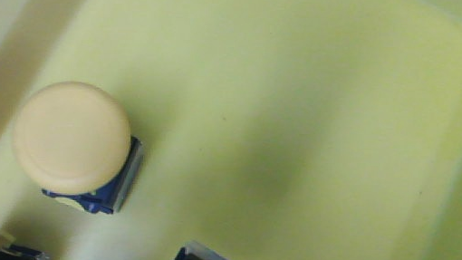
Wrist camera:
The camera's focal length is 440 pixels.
Compared to 8 cm, is the yellow button located at 72,129 wider? Answer: nope
Tell me how far into the scene the yellow button located at 72,129 sits, measured from the camera. Answer: 14.9 cm
